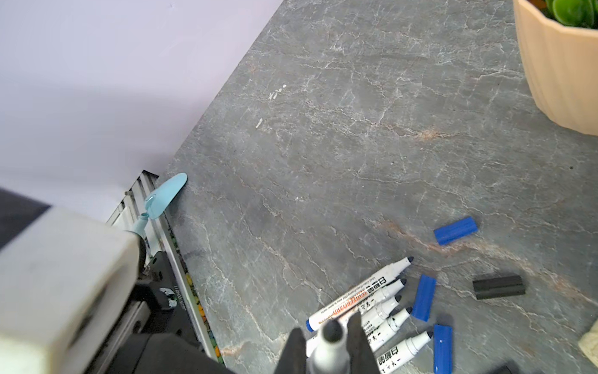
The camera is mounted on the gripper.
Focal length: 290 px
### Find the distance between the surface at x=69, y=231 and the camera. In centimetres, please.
approximately 7.2 cm

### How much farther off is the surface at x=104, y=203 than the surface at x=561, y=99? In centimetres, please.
approximately 45.6 cm

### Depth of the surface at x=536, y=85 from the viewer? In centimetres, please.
approximately 19.9 cm

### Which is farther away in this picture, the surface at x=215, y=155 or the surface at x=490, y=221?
the surface at x=215, y=155

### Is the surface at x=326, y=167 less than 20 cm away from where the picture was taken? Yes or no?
no

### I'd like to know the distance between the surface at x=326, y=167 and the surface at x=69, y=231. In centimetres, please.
approximately 30.3 cm

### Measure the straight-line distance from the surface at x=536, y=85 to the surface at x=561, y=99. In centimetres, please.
approximately 2.1 cm

